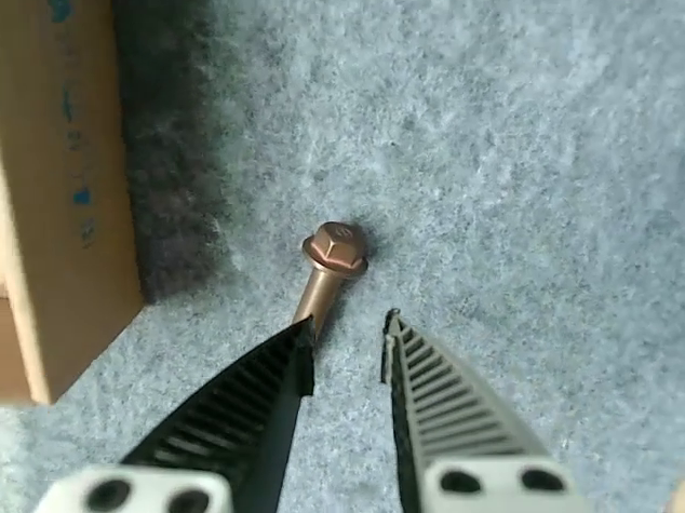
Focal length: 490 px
- I'd like to know which is nearer the camera: the point at <389, 311> or the point at <91, 50>.
(A) the point at <389, 311>
(B) the point at <91, 50>
- (B)
- Depth estimate for the point at <518, 220>, please.
(A) 5.7 inches
(B) 3.2 inches
(C) 1.8 inches
- (A)
- In this picture, how far from the camera is the point at <30, 469>?
(A) 31.8 inches
(B) 8.1 inches
(C) 63.1 inches
(D) 16.0 inches
- (B)
